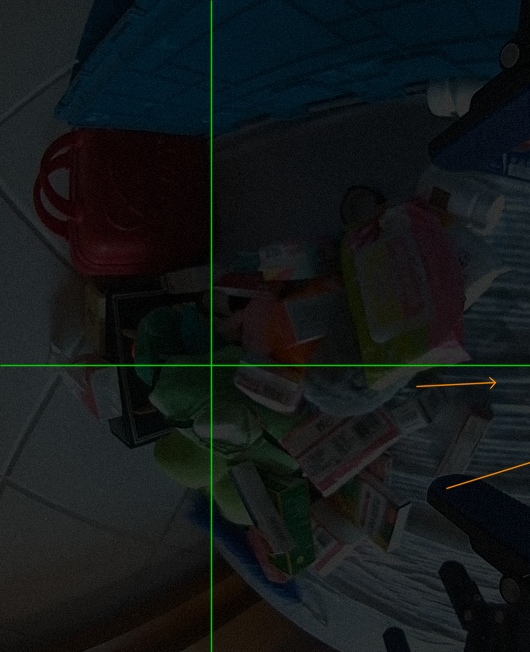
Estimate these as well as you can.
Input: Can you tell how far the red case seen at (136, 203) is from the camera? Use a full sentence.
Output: The picture puts the red case seen at (136, 203) at a depth of 505 mm.
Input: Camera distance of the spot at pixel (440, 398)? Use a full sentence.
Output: Relative to the camera, the spot at pixel (440, 398) sits at a depth of 355 mm.
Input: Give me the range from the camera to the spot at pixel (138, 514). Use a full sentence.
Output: In camera coordinates, the spot at pixel (138, 514) has a depth of 757 mm.
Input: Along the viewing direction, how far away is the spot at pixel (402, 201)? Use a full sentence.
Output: The picture puts the spot at pixel (402, 201) at a depth of 316 mm.
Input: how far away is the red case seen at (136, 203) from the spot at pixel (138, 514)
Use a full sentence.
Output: The estimated distance from the red case seen at (136, 203) to the spot at pixel (138, 514) is 676 mm.
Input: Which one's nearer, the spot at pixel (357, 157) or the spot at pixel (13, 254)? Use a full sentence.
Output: Of the spot at pixel (13, 254) and the spot at pixel (357, 157), the one nearer the lens is the spot at pixel (357, 157).
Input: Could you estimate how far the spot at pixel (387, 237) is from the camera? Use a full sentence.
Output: From where the picture was taken, the spot at pixel (387, 237) is about 320 mm away.
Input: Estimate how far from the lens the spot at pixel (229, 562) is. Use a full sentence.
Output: The spot at pixel (229, 562) has a depth from the camera of 811 mm.
